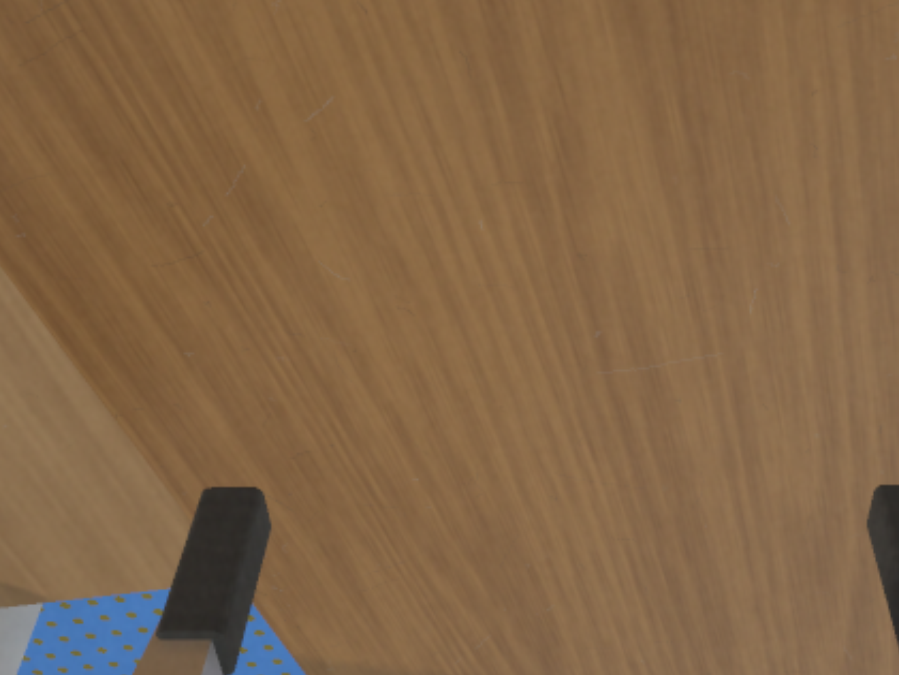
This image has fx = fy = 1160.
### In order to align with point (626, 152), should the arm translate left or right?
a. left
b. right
b

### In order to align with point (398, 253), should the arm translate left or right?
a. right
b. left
b

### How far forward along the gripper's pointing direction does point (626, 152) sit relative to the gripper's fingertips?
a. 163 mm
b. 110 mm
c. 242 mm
b

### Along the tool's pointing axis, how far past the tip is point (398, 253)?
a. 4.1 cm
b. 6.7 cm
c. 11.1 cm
c

